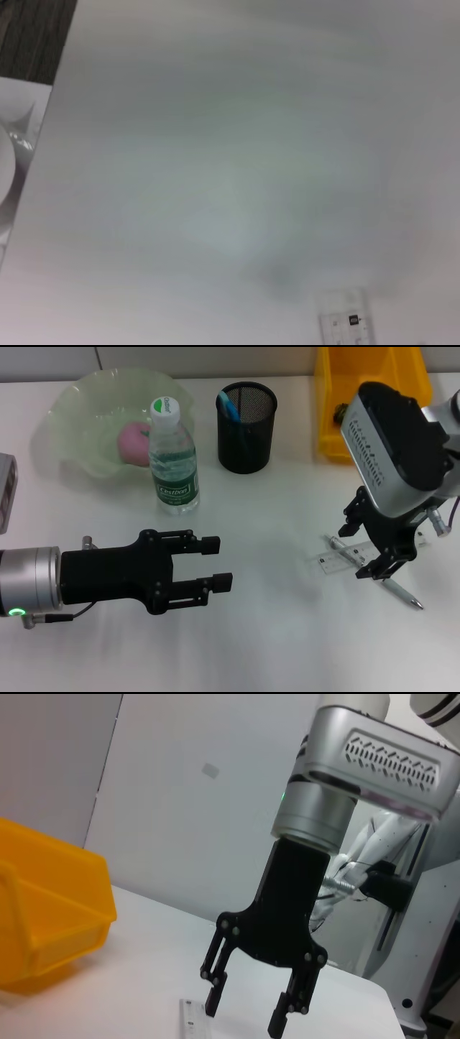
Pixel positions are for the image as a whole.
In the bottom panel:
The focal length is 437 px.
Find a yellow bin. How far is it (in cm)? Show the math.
Pixel: (50, 910)
Endpoints: (58, 840), (58, 981)
Apparent size = 981 - 840 = 141 px
True size ≈ 16.0 cm
Depth = focal length × true size / apparent size = 437 × 16.0 / 141 = 49.6 cm
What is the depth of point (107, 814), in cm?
84.7
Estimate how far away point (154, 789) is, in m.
0.828
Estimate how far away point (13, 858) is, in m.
0.521
